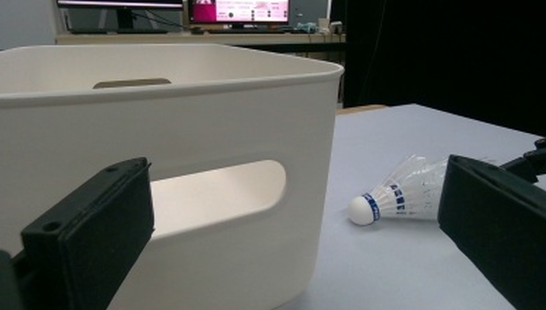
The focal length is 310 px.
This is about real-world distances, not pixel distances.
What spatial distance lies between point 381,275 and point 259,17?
1.815 m

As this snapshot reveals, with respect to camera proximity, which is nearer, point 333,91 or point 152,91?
point 152,91

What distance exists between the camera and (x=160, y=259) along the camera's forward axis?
0.133 meters

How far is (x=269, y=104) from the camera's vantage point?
133 mm

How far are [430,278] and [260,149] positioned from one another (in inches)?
6.88

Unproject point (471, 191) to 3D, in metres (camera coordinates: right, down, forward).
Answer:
(0.052, 0.010, 0.081)

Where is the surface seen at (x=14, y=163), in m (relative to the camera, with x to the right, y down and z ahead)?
(-0.083, 0.003, 0.095)

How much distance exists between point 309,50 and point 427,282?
1468 millimetres

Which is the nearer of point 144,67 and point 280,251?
point 280,251

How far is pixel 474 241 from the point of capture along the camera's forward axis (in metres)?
0.081

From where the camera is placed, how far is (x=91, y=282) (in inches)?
2.38

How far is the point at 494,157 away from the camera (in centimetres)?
43.3

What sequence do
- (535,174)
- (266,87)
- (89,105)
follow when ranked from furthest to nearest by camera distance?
(535,174), (266,87), (89,105)

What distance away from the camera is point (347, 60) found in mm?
1620

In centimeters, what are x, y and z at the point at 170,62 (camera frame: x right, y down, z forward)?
(-11.5, -10.3, 33.9)

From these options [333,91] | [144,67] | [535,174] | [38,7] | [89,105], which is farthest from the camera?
[38,7]

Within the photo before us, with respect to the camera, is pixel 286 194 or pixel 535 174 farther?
pixel 535 174

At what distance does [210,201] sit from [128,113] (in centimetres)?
20.6

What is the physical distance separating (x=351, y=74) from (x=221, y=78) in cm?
140.5

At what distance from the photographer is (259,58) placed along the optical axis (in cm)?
24.9

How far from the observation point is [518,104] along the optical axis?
96.8 cm

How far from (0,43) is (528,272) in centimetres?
147.8

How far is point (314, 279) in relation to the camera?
0.729 ft
